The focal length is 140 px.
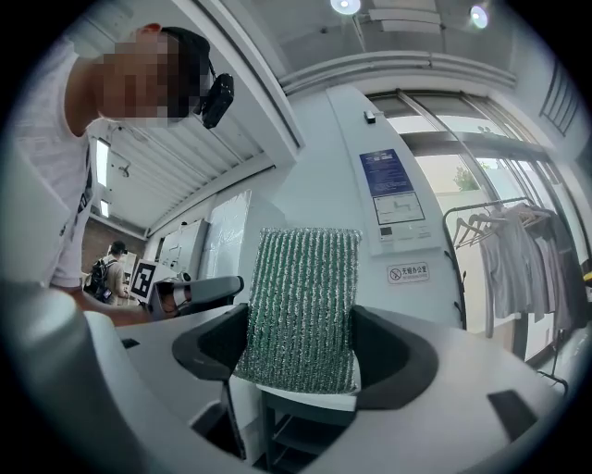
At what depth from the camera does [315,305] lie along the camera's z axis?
0.268ft

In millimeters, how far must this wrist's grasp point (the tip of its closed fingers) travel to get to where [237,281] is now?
115

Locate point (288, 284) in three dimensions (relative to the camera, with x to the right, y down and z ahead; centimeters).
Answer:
(-0.6, 3.2, 9.0)

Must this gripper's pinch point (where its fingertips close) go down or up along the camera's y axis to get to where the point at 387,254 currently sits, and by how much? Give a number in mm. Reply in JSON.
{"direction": "down", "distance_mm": 45}

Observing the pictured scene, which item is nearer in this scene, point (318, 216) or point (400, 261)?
point (400, 261)

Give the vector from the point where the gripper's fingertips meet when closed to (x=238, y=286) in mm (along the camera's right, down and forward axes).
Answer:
(-80, 20, 82)

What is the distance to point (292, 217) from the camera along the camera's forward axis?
1110 millimetres

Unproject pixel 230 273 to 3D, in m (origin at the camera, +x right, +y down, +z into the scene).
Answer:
(-0.317, 0.175, 0.615)

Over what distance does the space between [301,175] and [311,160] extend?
20.2cm

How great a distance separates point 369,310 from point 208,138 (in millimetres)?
1970

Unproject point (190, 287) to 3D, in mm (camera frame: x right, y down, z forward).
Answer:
(-152, 71, 162)

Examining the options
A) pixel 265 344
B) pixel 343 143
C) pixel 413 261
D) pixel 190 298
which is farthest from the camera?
pixel 343 143

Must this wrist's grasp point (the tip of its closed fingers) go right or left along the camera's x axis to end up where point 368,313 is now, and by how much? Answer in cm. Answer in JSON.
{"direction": "right", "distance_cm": 4.7}

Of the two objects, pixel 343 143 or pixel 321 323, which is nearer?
pixel 321 323

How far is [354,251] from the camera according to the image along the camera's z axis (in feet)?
0.300

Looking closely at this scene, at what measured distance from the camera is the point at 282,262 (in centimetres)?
9.6

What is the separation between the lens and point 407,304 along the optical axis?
0.597m

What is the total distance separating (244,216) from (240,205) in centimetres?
11.0

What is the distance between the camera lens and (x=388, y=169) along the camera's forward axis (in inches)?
34.22

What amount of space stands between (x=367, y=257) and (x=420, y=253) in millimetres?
321

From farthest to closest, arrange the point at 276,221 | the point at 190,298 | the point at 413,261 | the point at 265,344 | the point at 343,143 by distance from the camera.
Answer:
1. the point at 343,143
2. the point at 276,221
3. the point at 413,261
4. the point at 190,298
5. the point at 265,344

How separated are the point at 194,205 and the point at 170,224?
45.32 inches

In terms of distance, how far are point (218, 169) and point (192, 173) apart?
17.42 inches

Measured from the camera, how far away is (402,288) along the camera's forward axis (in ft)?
2.097

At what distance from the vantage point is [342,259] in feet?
0.296

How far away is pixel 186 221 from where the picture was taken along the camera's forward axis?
2.102 meters

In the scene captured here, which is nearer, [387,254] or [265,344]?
[265,344]
